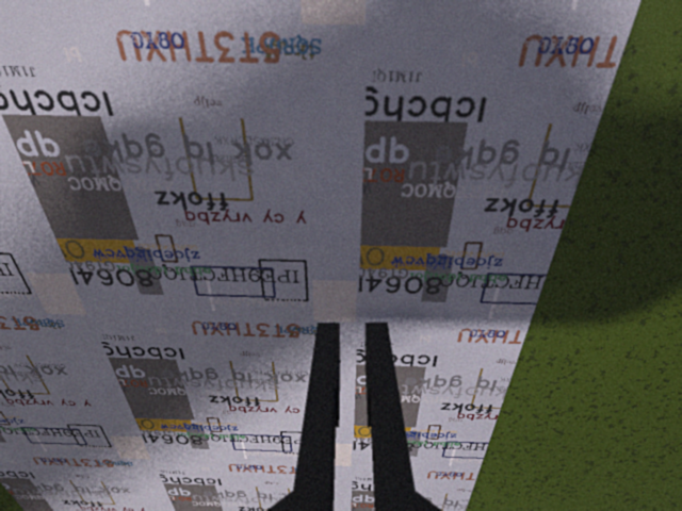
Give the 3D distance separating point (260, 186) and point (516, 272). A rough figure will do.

Approximately 7 cm

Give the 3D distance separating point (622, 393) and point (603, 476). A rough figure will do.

Approximately 6 cm

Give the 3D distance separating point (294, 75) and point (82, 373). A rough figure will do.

Approximately 13 cm

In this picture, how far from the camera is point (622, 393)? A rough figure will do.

Approximately 16 cm

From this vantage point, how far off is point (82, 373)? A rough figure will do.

Approximately 16 cm

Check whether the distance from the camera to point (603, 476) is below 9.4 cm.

No

